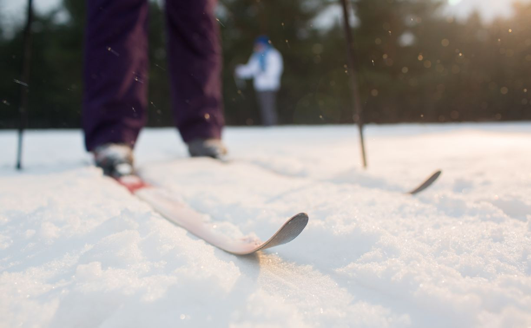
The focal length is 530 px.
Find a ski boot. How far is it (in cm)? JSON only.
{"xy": [207, 148], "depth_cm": 190.1}
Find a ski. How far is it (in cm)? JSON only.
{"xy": [206, 225], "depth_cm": 144.3}
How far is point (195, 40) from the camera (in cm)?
191.8
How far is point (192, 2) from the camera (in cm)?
191.1
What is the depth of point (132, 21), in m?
1.795
